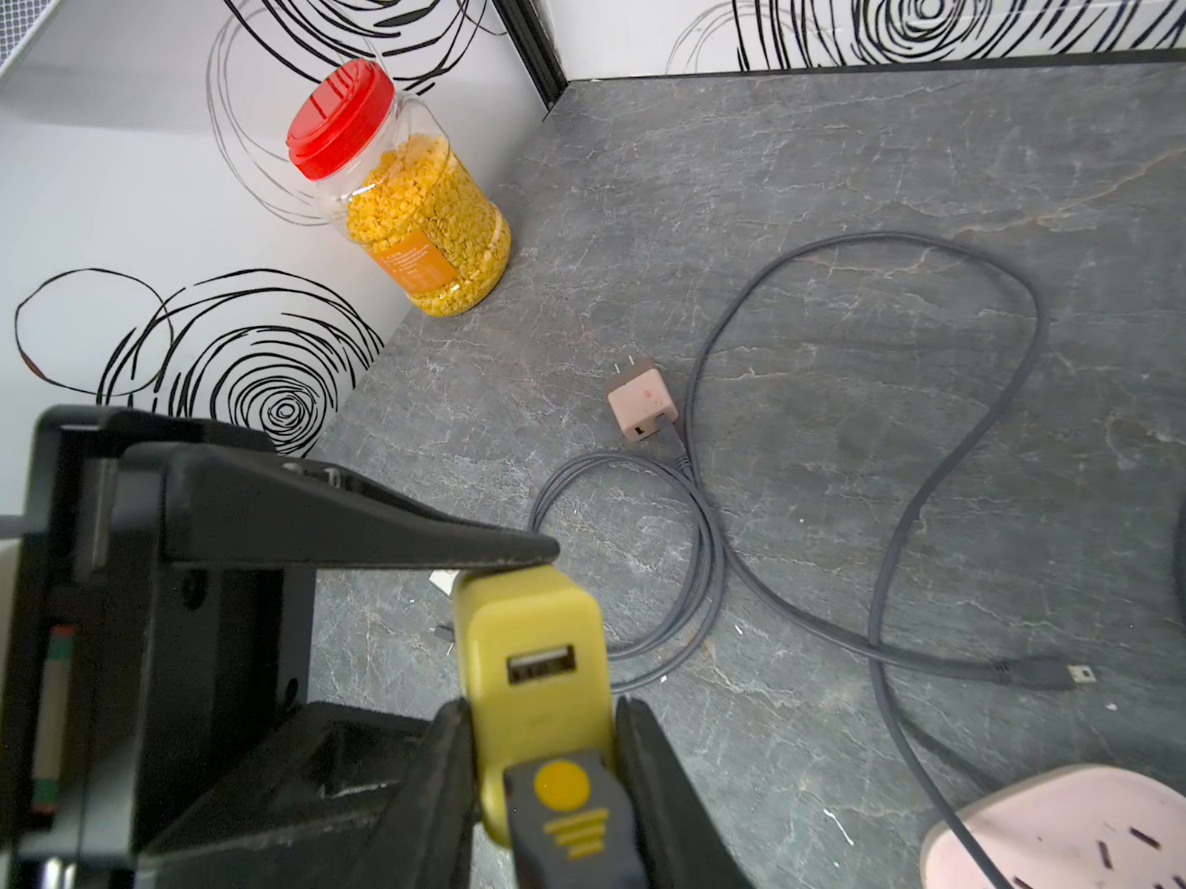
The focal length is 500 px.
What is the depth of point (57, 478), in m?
0.093
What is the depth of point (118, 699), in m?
0.087
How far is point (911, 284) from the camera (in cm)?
32.2
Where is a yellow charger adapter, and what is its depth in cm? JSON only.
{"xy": [533, 655], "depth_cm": 8.7}
